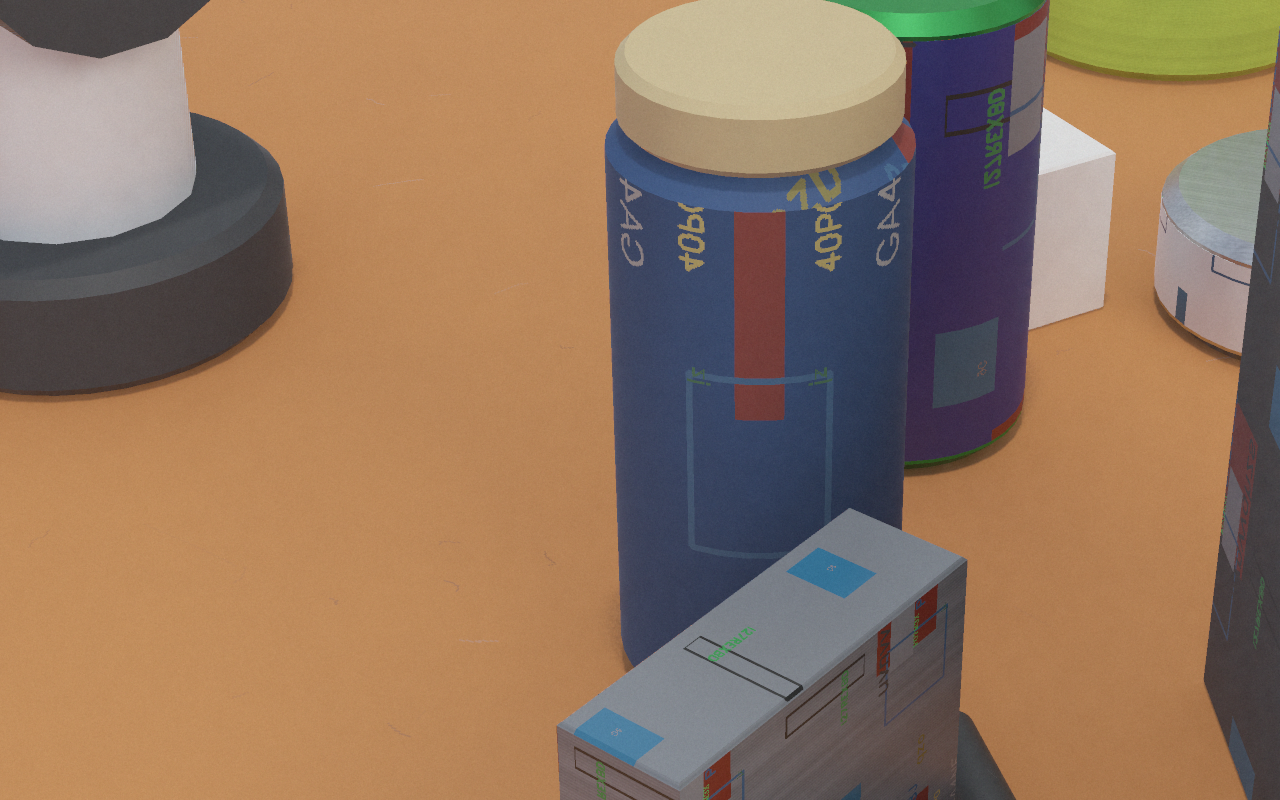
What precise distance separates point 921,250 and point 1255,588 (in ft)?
0.414

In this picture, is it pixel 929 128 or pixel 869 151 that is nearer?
pixel 869 151

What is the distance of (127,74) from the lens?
0.660 meters

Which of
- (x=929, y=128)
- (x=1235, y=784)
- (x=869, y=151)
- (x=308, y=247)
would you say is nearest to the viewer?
(x=869, y=151)

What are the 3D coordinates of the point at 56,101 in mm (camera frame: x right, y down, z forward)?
(-149, -76, 654)

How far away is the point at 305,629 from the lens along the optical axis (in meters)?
0.586

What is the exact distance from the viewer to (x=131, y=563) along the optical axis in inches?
24.03

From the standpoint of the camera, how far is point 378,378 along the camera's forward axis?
680mm

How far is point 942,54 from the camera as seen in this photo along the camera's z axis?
57.4cm

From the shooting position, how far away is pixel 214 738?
0.554 m

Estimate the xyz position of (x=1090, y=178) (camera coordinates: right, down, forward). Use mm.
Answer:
(119, -59, 677)

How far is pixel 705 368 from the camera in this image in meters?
0.503

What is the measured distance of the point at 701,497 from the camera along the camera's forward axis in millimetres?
520

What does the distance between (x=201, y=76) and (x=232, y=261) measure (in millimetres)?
185

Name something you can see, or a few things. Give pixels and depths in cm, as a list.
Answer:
- jar (753, 294): 49.2 cm

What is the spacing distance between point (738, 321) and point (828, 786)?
93 millimetres

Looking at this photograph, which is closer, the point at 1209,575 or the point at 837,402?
the point at 837,402

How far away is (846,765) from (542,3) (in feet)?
1.574
